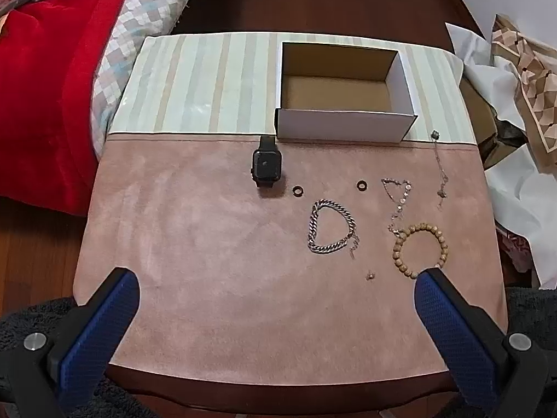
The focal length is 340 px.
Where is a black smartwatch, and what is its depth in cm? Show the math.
Pixel: (267, 157)
Opposite edges: (266, 135), (266, 187)
Size in the image = 187 - 135 = 52 px
True size: about 6.6 cm
Distance from the camera = focal length * true size / size in the image = 340 * 6.6 / 52 = 43.2 cm
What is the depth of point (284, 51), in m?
0.464
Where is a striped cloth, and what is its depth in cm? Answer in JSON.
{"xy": [213, 83], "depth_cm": 50.2}
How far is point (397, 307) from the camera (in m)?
0.363
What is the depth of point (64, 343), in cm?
6.5
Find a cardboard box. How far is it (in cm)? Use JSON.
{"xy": [337, 93], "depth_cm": 49.4}
